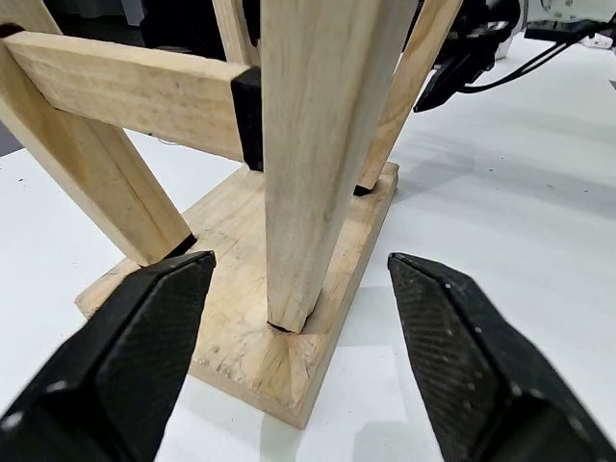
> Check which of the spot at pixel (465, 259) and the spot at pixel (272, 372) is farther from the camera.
spot at pixel (465, 259)
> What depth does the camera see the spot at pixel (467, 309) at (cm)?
6.2
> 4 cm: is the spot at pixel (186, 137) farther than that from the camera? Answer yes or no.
yes
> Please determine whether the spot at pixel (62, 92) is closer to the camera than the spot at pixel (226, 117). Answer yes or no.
no
